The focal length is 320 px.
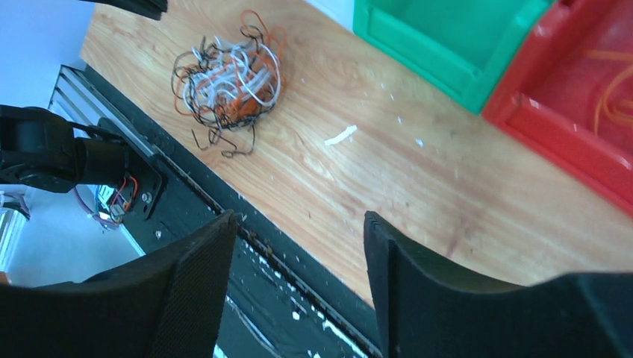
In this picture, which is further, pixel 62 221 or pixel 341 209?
pixel 62 221

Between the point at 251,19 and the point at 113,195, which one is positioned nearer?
the point at 251,19

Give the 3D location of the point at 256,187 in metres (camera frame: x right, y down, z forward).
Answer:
(-0.061, 0.011, 0.342)

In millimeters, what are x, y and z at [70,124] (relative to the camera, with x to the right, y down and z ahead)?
(-307, -66, 401)

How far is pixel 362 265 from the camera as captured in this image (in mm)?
275

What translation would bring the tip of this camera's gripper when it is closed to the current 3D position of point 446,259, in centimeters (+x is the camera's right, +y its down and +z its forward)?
(4.3, 0.4, -5.9)

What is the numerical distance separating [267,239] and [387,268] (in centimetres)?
25.1

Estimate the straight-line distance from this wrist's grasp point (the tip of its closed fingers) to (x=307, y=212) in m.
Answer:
0.16

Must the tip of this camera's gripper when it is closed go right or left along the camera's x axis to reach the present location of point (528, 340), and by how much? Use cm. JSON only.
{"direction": "right", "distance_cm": 3.4}

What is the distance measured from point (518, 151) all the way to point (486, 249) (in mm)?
73

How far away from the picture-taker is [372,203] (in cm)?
27.4

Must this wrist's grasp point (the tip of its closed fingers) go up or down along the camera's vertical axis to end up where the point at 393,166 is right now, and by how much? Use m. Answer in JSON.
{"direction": "up", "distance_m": 0.028}

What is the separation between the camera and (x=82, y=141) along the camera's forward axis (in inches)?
15.98

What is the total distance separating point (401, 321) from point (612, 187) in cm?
16.5

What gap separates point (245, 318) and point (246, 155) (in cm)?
17.3

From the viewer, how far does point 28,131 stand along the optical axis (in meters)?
0.35

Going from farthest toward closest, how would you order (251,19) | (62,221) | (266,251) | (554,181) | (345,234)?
(62,221) > (251,19) > (266,251) > (345,234) > (554,181)

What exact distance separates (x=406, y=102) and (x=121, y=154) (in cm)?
38.9

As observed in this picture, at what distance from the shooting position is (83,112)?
55.5 cm

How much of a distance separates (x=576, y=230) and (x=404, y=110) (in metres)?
0.14

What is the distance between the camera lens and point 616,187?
16.9 cm

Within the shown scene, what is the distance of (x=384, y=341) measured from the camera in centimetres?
10.3

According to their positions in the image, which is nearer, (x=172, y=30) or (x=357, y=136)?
(x=357, y=136)

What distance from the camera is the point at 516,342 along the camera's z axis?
0.04 metres

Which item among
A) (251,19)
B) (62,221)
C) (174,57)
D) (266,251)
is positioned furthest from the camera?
(62,221)

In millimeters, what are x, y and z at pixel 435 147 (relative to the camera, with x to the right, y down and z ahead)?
(95, -23, 251)

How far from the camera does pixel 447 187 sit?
245 mm
